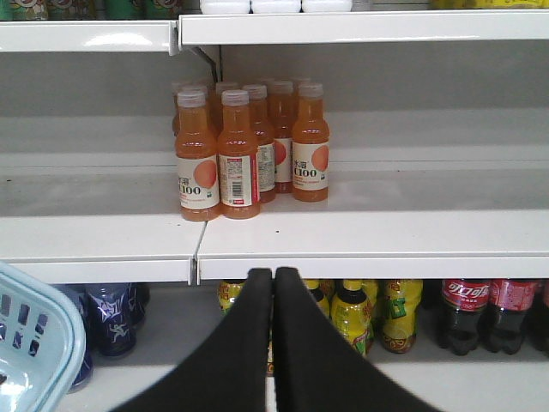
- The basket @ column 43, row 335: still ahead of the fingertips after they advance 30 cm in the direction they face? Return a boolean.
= False
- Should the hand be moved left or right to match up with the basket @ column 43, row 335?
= left
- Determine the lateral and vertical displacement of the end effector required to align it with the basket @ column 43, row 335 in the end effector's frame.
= Left: 18.8 cm, then down: 16.6 cm
